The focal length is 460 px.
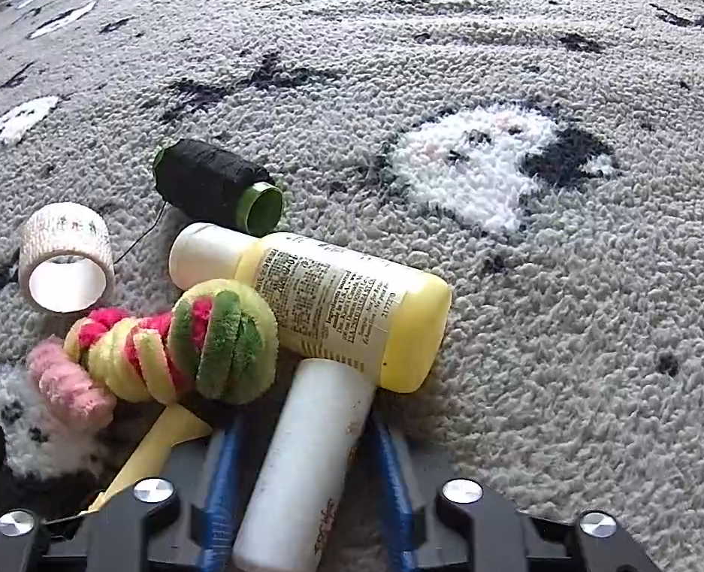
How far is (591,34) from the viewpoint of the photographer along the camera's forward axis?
0.775 ft

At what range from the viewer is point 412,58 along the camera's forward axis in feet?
0.72

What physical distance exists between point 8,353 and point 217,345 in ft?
0.34

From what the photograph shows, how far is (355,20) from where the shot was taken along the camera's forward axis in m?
0.26

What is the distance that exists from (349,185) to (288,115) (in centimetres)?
5.8

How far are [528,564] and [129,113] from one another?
259mm

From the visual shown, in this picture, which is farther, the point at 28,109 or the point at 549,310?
the point at 28,109

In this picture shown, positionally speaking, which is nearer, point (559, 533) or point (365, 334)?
point (559, 533)

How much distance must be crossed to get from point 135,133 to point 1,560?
0.677 ft

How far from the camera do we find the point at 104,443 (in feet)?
0.38

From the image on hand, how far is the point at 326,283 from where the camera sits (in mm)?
110

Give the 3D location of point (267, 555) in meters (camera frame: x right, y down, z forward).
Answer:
(-0.016, 0.055, 0.082)

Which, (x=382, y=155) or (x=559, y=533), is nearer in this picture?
(x=559, y=533)

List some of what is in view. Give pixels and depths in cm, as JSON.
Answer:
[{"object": "white tube", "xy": [304, 475], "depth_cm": 9.2}]

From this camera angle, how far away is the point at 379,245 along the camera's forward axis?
15.0 cm

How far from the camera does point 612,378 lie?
0.12 metres

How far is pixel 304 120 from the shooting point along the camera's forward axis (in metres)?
0.19

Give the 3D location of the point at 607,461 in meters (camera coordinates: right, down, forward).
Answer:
(0.068, 0.045, 0.102)
